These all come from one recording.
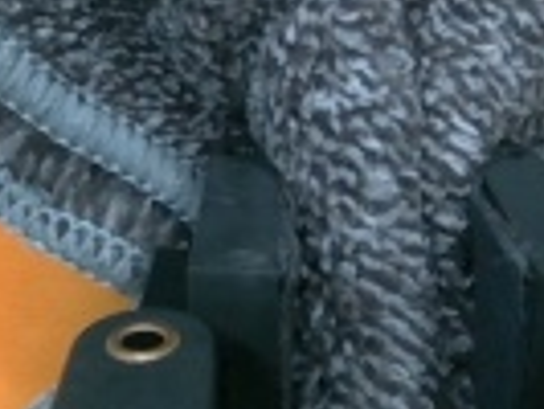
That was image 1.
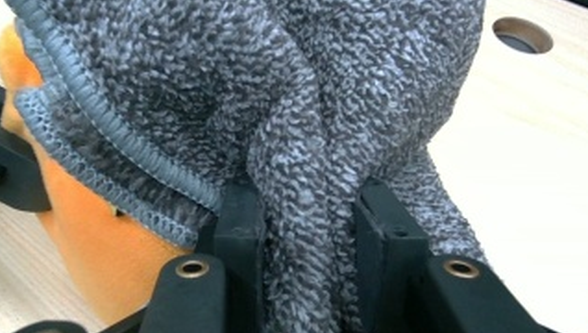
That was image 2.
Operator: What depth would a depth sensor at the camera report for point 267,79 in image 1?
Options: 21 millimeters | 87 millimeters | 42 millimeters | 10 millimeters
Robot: 87 millimeters
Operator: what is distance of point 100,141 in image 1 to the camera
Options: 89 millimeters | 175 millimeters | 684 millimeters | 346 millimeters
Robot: 89 millimeters
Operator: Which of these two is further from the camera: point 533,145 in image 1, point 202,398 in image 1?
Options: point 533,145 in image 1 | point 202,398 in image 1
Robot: point 533,145 in image 1
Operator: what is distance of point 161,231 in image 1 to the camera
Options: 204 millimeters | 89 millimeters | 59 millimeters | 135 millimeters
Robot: 89 millimeters
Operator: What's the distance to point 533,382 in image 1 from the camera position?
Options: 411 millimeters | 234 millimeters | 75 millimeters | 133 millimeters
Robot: 75 millimeters
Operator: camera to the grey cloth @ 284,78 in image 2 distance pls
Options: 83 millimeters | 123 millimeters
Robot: 83 millimeters
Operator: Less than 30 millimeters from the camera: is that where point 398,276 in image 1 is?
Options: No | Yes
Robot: No
